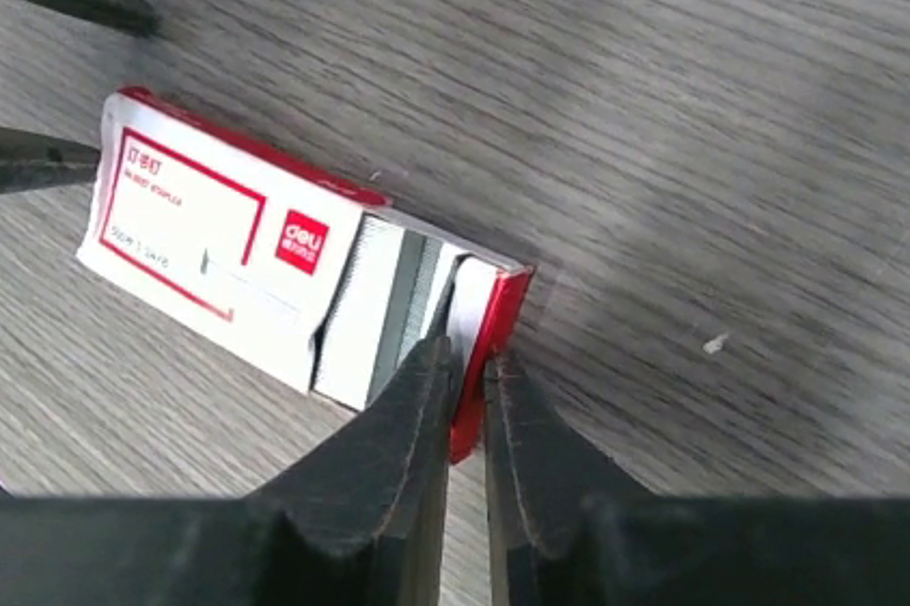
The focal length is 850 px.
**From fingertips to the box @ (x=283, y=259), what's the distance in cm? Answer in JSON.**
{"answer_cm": 4.0}

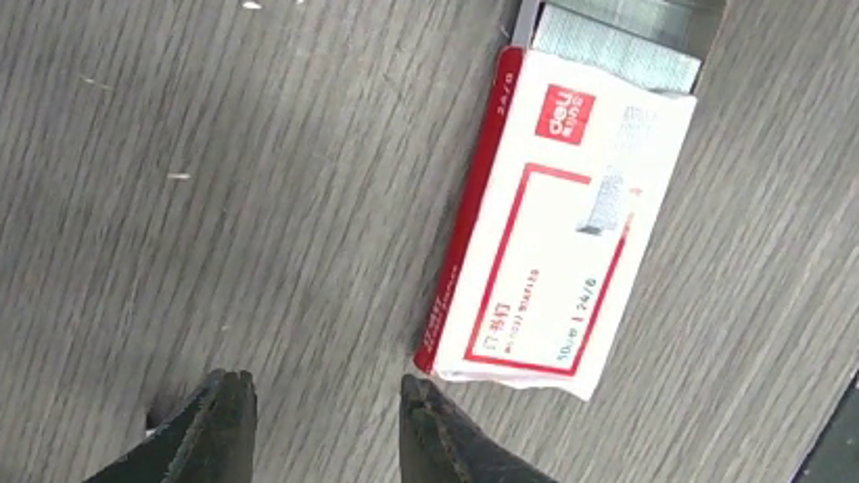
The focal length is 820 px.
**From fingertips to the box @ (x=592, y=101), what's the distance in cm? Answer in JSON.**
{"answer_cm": 7.6}

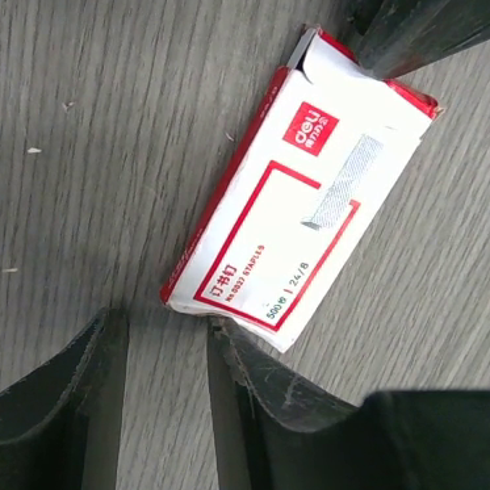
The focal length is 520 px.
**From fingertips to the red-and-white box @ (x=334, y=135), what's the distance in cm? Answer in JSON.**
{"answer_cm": 6.8}

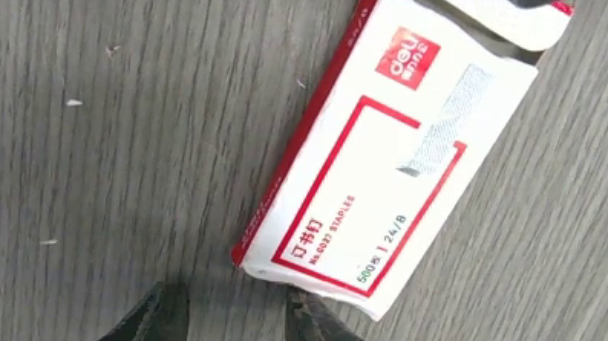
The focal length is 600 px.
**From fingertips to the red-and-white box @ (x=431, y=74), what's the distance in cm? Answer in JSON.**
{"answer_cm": 6.9}

